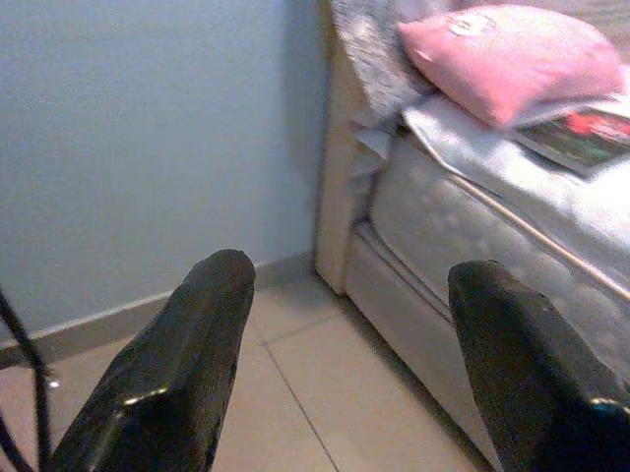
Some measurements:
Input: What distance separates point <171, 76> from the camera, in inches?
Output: 26.9 inches
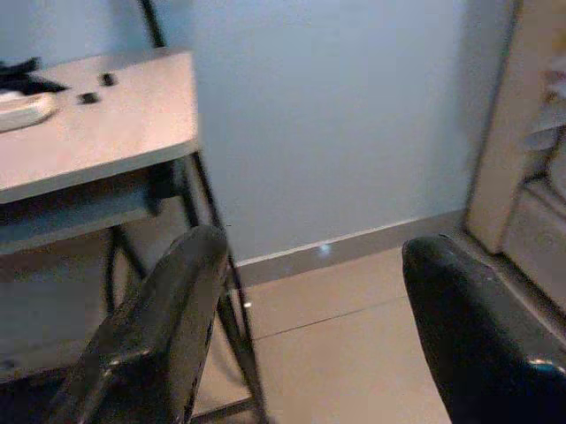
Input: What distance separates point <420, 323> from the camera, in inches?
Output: 3.6 inches
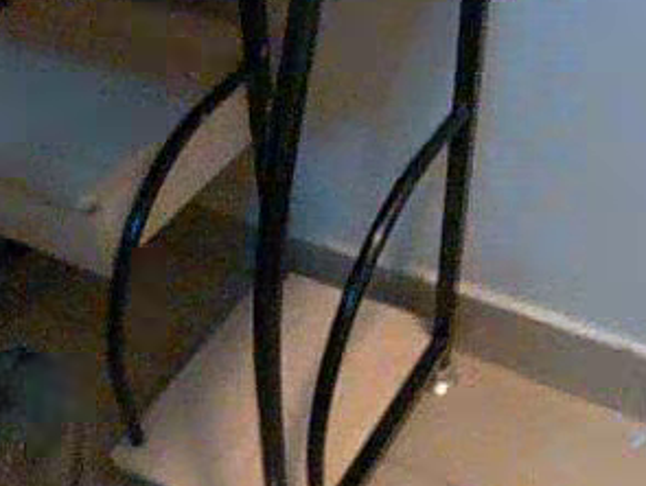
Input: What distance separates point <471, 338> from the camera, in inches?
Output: 39.5 inches
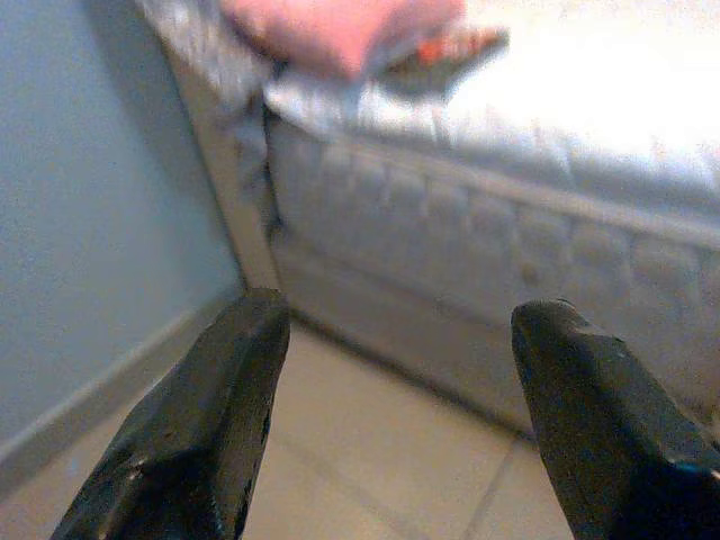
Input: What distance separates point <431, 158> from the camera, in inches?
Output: 24.0 inches
